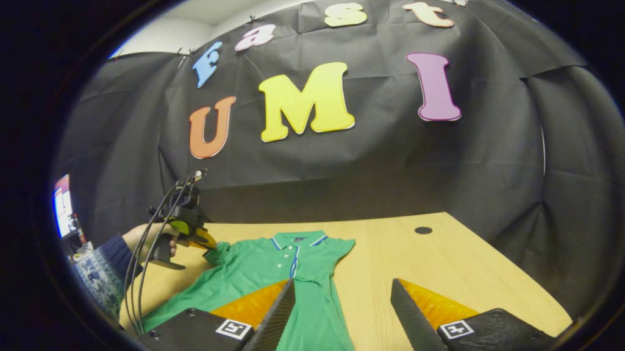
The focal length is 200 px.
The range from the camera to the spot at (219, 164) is 31 in.
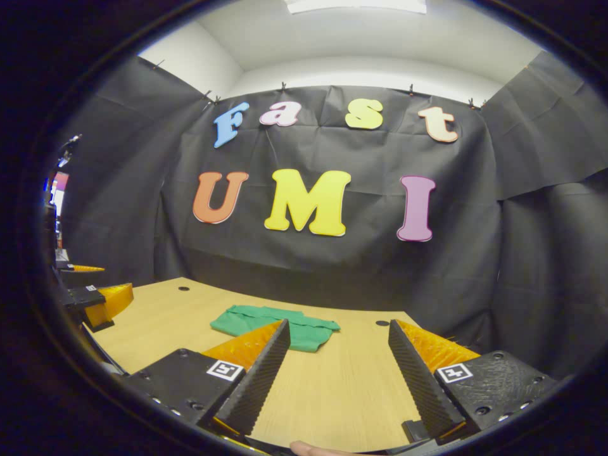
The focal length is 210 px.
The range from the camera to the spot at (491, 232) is 24 in.
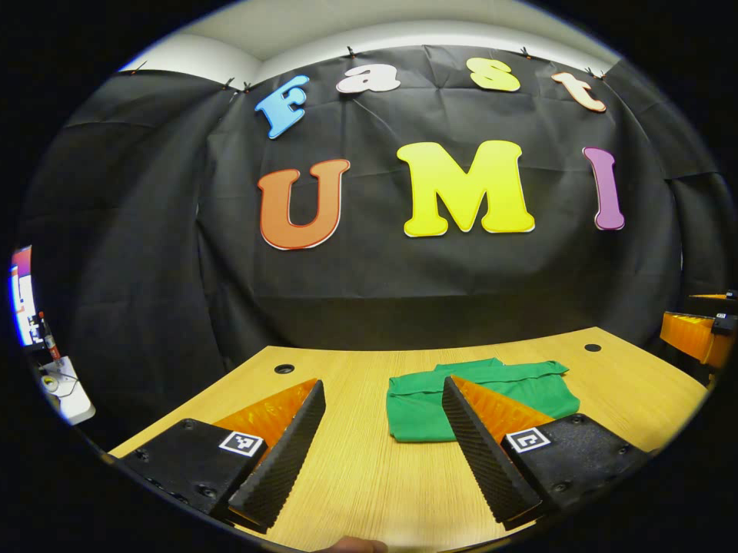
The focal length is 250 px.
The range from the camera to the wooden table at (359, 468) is 9 in.
